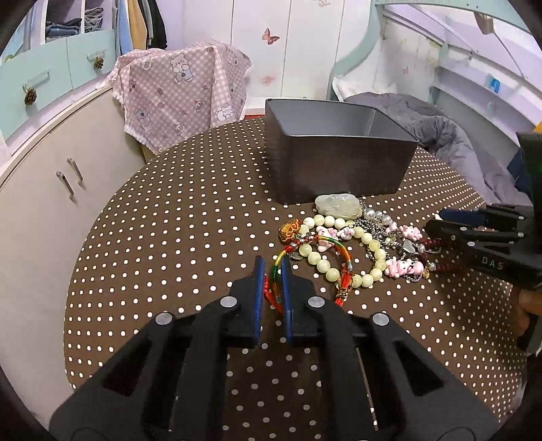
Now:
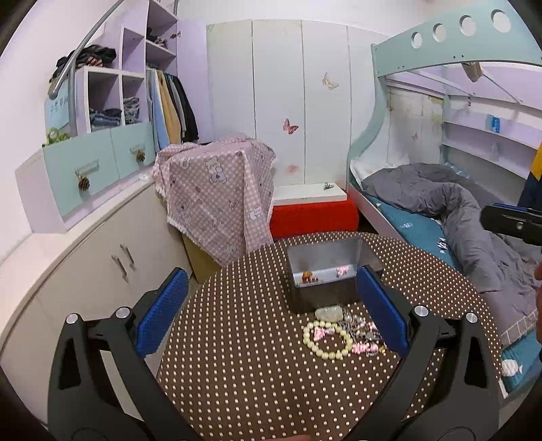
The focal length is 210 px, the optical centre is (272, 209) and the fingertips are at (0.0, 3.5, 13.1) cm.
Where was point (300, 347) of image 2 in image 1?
[295, 264]
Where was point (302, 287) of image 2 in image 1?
[296, 136]
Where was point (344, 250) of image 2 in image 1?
[350, 119]
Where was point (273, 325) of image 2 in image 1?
[245, 219]
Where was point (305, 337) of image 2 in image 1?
[303, 244]
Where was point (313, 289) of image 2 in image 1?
[313, 150]
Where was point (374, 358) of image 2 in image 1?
[417, 286]
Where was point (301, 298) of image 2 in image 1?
[291, 176]
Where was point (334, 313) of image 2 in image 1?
[347, 204]
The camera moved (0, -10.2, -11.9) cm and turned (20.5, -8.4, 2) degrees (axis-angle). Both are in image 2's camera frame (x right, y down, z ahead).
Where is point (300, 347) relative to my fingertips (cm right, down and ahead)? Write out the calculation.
Match in image 1: (295, 264)
Lens distortion: too large to triangulate
Depth: about 23.9 cm
Right of the camera: about 3.9 cm
Down from the camera: about 18.8 cm
Offset = (right, down, depth) - fingertips = (3.9, 18.8, 23.9) - (0.0, 3.5, 13.1) = (3.9, 15.3, 10.8) cm
Is that point where the fingertips would close? no
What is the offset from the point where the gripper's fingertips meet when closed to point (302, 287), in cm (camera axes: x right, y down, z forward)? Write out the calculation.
Match in image 1: (296, 136)
Lens distortion: too large to triangulate
Depth: about 26.3 cm
Right of the camera: about 4.0 cm
Down from the camera: about 10.3 cm
Offset = (right, down, depth) - fingertips = (4.0, 10.3, 26.3) - (0.0, 3.5, 13.1) = (4.0, 6.8, 13.2) cm
Is that point where the fingertips would close? no
